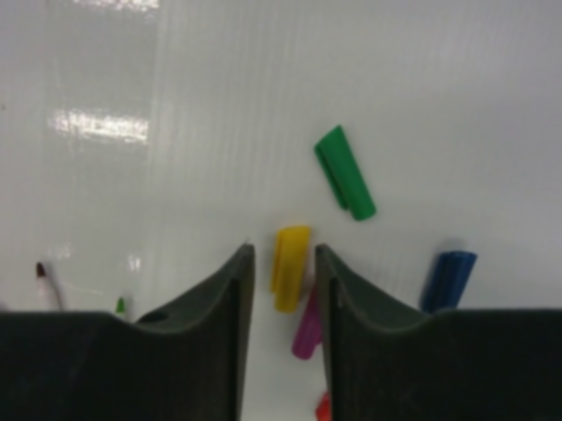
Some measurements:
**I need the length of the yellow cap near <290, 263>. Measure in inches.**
1.7 inches

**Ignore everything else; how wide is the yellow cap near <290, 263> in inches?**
0.6 inches

